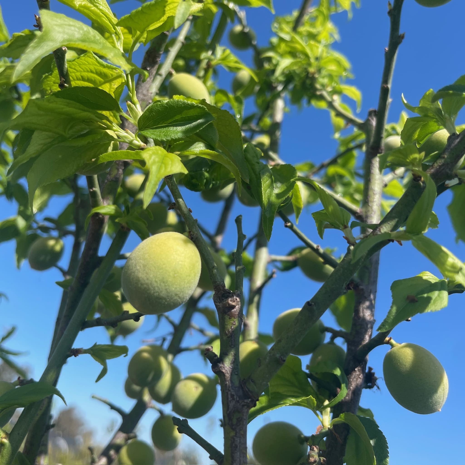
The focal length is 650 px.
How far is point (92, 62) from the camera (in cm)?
26.5
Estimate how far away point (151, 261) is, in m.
0.275
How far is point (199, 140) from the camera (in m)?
0.268
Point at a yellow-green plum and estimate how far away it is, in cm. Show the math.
Pixel: (161, 273)
Edges: (134, 306), (190, 239)
Size in pixels = sqrt((190 - 134)**2 + (306 - 239)**2) = 87 px
True size ~ 3.7 cm
Depth = focal length * true size / size in pixels = 650 * 3.7 / 87 = 27.6 cm
